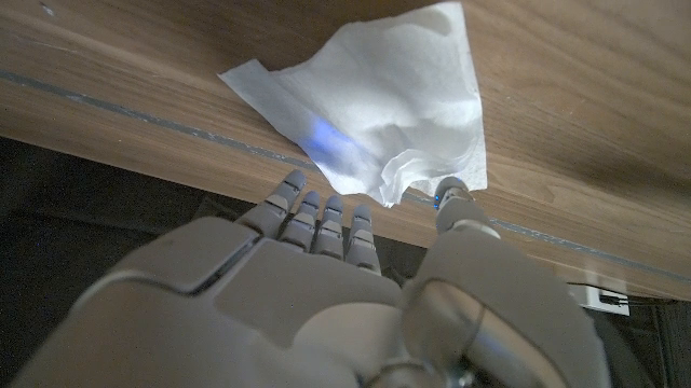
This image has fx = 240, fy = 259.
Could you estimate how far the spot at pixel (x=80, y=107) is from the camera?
~22.8 centimetres
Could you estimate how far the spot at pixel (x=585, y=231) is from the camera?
~26.9 centimetres
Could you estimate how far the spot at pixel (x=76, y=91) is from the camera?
~20.2 centimetres
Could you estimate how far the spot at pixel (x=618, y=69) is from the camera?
~9.8 centimetres
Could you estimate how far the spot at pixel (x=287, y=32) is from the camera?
~11.2 centimetres
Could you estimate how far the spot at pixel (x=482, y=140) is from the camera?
~15.3 centimetres
